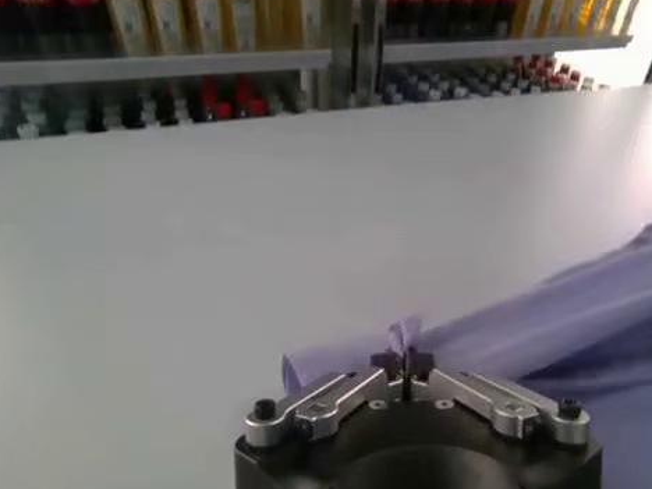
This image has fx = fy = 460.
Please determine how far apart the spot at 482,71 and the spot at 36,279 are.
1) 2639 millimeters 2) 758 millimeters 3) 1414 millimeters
3
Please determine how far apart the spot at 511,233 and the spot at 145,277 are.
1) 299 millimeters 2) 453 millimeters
1
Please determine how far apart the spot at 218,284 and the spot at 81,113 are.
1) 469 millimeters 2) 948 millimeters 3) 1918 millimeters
2
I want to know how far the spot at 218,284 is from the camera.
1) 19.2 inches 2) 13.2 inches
2
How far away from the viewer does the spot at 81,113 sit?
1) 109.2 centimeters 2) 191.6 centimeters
1
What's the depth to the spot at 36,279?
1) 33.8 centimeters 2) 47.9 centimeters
1
